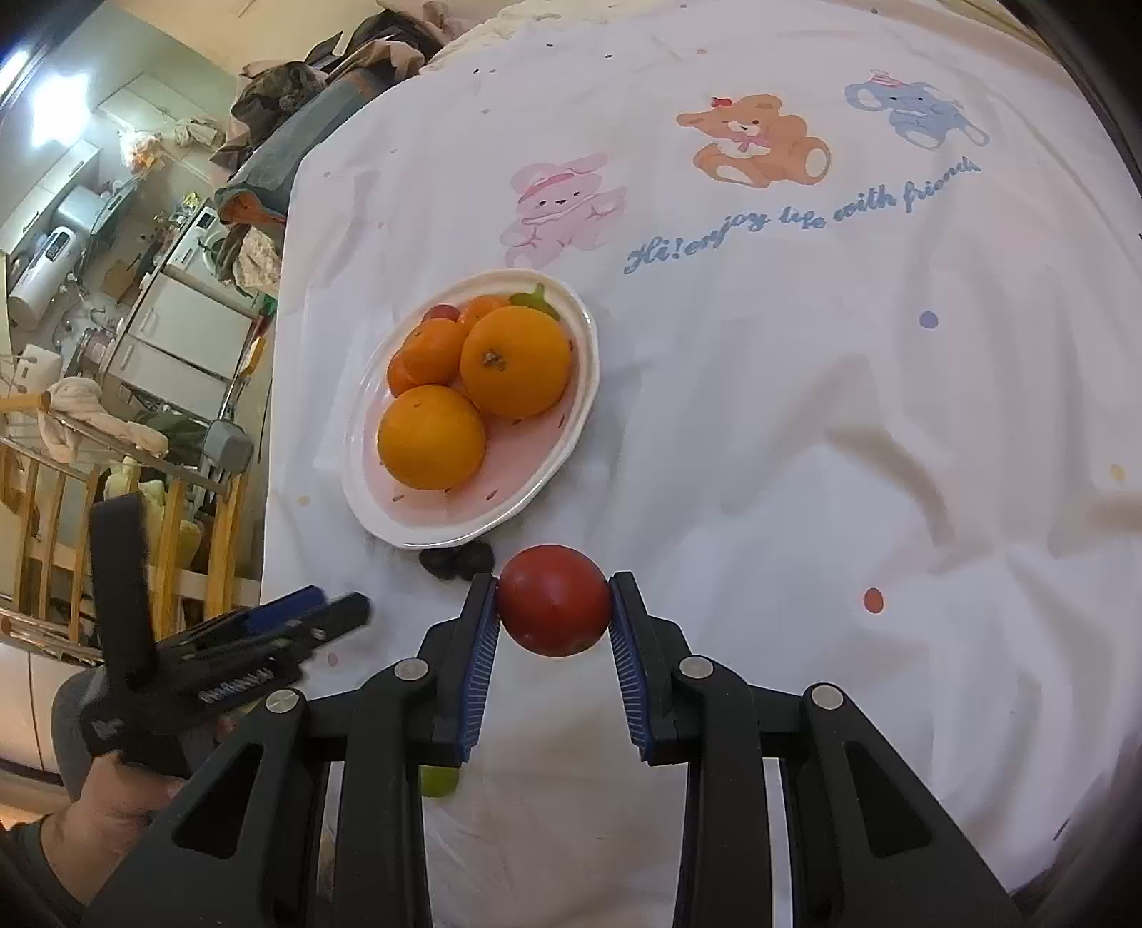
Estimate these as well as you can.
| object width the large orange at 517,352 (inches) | 2 |
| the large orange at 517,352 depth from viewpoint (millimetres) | 218 |
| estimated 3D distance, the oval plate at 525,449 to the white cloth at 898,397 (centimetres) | 20 |
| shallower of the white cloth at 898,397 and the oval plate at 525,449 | white cloth |
